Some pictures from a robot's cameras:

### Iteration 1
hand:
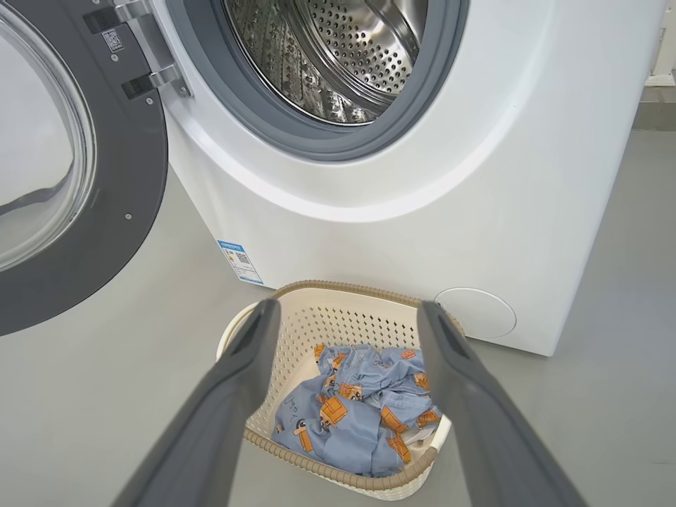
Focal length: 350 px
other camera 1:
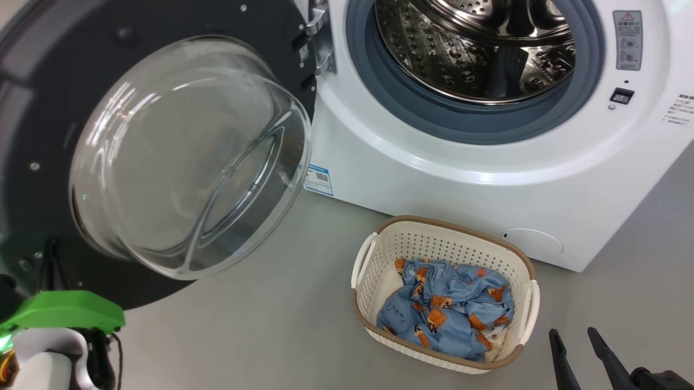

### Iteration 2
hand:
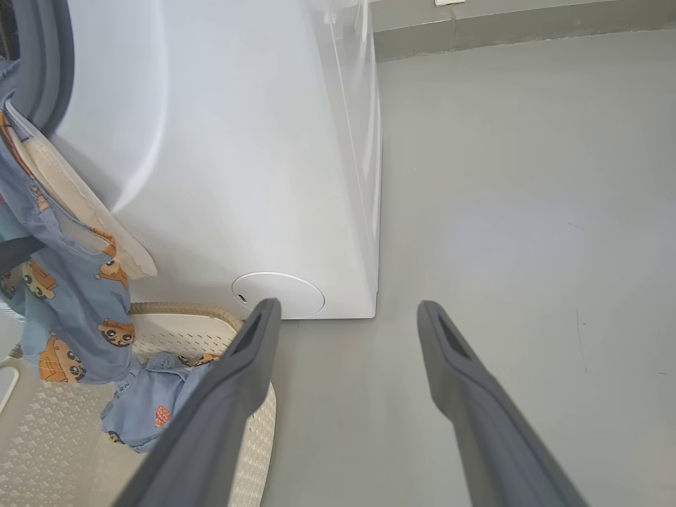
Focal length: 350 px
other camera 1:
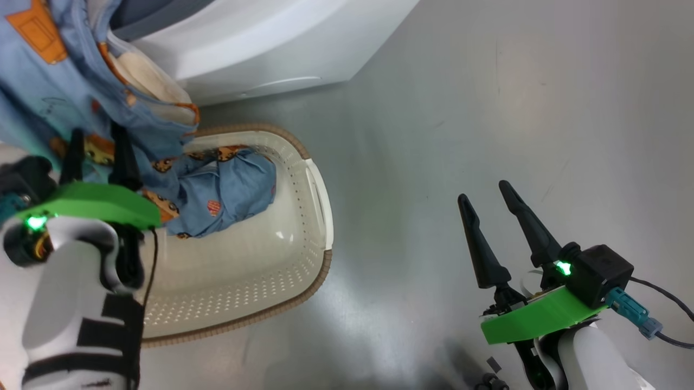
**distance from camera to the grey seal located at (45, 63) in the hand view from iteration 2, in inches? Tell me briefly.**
I'd say 8.3 in.

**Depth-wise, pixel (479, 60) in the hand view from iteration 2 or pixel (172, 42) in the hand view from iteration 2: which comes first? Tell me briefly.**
Pixel (172, 42) in the hand view from iteration 2 is the nearer one.

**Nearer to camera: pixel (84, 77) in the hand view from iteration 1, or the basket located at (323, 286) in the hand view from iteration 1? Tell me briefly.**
Closer: pixel (84, 77) in the hand view from iteration 1

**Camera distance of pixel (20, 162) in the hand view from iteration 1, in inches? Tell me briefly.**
Looks like 13.9 in.

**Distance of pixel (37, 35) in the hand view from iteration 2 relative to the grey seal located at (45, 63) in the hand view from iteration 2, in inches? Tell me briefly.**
Estimated: 0.7 in.

